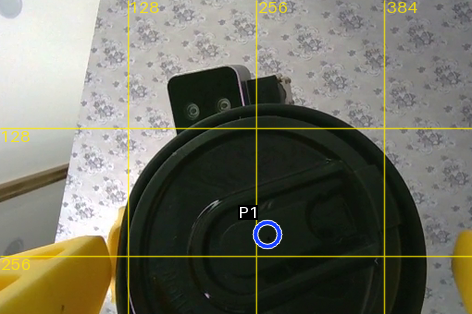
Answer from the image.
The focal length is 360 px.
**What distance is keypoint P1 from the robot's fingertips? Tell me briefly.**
That's about 7 millimetres.

